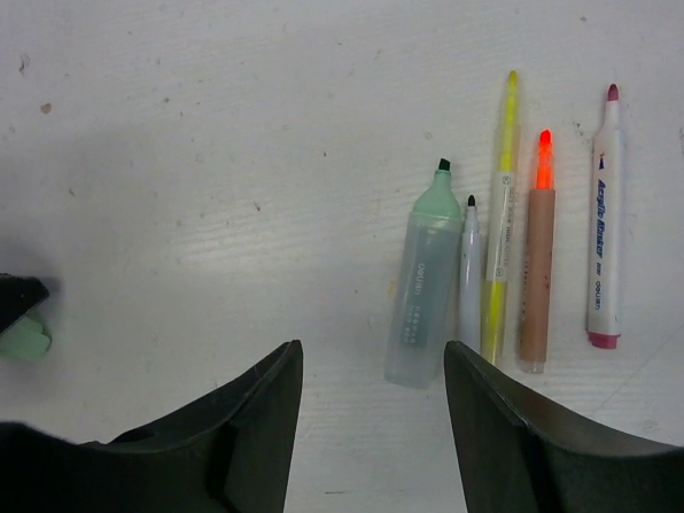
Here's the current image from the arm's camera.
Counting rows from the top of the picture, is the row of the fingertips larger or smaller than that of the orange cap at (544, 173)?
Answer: The row number is larger for the fingertips.
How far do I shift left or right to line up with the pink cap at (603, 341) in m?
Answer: Looks like 0.098 m right.
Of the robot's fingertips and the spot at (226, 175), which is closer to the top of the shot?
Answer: The spot at (226, 175) is closer to the top edge than the robot's fingertips.
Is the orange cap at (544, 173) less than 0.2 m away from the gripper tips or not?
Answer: Yep
